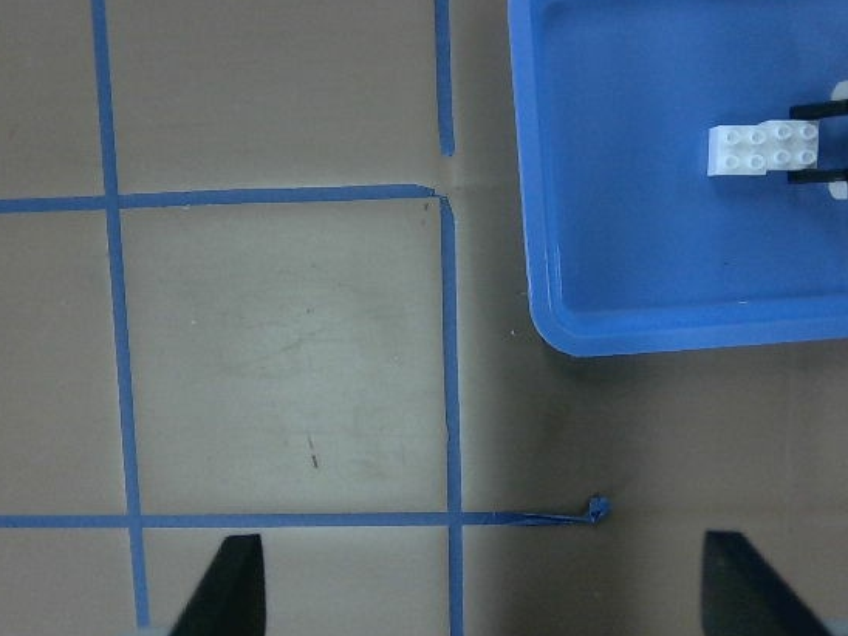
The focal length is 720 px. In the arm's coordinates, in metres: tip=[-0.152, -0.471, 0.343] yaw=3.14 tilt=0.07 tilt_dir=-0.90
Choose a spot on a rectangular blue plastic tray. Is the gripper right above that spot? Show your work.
Rectangular blue plastic tray: at (655, 39)
Going straight down, the gripper lands at: (474, 333)
Gap right in the image ≈ 0.126 m
Gap up in the image ≈ 0.198 m
Image right, in the arm's axes = (cos(yaw), sin(yaw)) = (cos(3.14), sin(3.14)) = (-1.000, 0.002)
Image up, in the arm's axes = (-sin(yaw), cos(yaw)) = (-0.002, -1.000)
Move = gap right × image right + gap up × image up = 0.126 × (-1.000, 0.002) + 0.198 × (-0.002, -1.000) = (-0.126, -0.198) m
Goal = tip + move = (-0.152, -0.471) + (-0.126, -0.198) = (-0.278, -0.669) m
Length of the move = √((-0.126)² + (-0.198)²) = 0.235 m
Lined up (within 0.02 m)? 0.235 ≥ 0.02, so no
